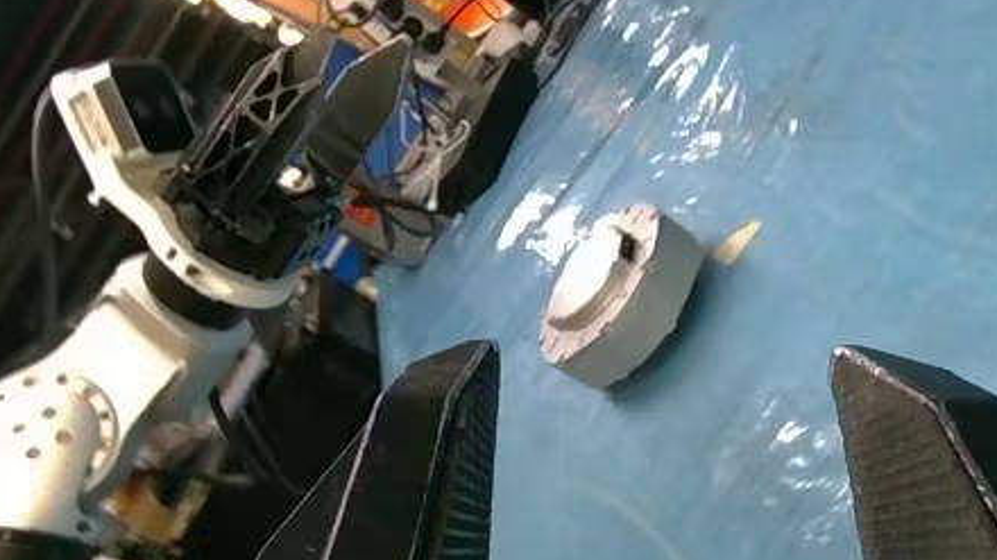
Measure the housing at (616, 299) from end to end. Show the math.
True size: about 8.4 cm
Edges: (573, 375), (667, 214)
Apparent size = sqrt((667 - 573)^2 + (375 - 214)^2) = 186 px
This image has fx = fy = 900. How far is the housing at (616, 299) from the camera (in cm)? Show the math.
Depth = focal length * true size / apparent size = 900 * 8.4 / 186 = 40.6 cm
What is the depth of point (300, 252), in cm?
37.2
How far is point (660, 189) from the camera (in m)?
0.54
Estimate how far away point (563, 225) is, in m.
0.66
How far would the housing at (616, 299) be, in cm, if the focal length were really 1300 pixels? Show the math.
Depth = focal length * true size / apparent size = 1300 * 8.4 / 186 = 58.7 cm
